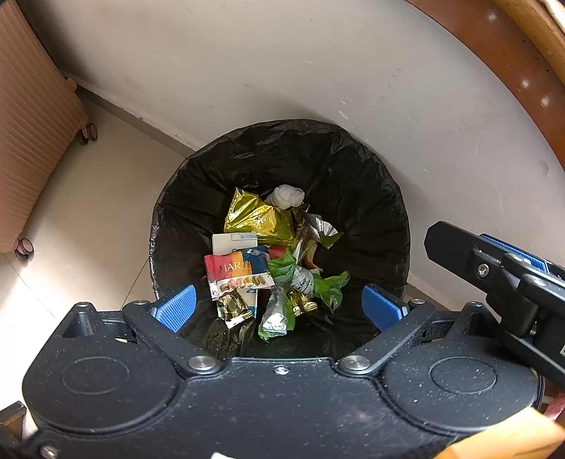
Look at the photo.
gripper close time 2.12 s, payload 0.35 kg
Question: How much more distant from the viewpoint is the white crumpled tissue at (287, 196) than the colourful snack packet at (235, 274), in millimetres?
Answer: 61mm

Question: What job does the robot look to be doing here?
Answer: Throwing away trash, by the look of it.

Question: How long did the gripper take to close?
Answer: 2.12 s

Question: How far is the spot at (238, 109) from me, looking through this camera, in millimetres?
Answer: 363mm

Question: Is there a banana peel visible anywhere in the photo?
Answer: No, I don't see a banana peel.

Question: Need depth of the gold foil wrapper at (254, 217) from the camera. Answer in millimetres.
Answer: 373mm

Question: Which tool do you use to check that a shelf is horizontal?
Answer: A spirit level

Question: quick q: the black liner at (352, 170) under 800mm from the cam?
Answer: Yep

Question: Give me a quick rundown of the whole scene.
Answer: The camera looks down past a black gripper with blue pads into a bin lined with a black bag. Inside are shiny wrappers in gold, green and silver, plus some crumpled white material. The bin sits on a light tiled floor by a pale wall, with a ribbed pinkish-brown suitcase-like object at the left.

